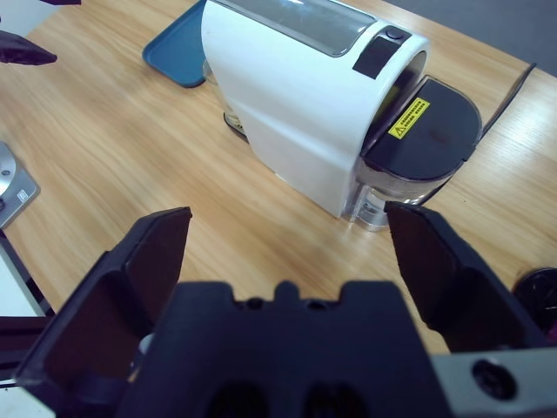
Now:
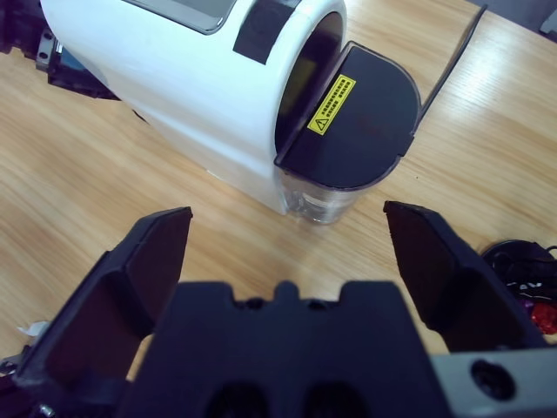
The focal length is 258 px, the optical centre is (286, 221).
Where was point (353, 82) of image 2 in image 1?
[428, 103]
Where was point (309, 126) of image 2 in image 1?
[389, 132]
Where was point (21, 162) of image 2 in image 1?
[121, 148]
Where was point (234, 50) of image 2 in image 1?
[353, 68]
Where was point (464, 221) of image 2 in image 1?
[507, 245]
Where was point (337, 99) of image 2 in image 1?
[413, 114]
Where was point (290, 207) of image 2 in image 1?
[346, 210]
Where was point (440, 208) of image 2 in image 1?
[484, 231]
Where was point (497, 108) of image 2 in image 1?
[542, 150]
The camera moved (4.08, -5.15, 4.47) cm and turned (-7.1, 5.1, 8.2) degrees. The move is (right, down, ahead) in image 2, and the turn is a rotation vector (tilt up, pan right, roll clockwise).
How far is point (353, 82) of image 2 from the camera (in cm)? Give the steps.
Same point in image 1: (428, 103)
Lens distortion: small
With the camera's turn undone = (428, 103) rotated by (7.1, -5.1, -8.2) degrees = (388, 49)
Shift in x = 388 - 353 = 35 px
Pixels from centre = 388 - 286 = 102 px
Depth = (focal length * move right - pixels from centre * move ahead) / shift = (258 * 4.08 - 102 * 4.47) / 35 = (1052.64 - 455.94) / 35 = 596.7 / 35 = 17.0 cm
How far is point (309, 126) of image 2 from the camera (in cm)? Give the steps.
Same point in image 1: (389, 132)
Lens distortion: small
With the camera's turn undone = (389, 132) rotated by (7.1, -5.1, -8.2) degrees = (352, 85)
Shift in x = 352 - 309 = 43 px
Pixels from centre = 352 - 286 = 66 px
Depth = (focal length * move right - pixels from centre * move ahead) / shift = (258 * 4.08 - 66 * 4.47) / 43 = (1052.64 - 295.02) / 43 = 757.62 / 43 = 17.6 cm
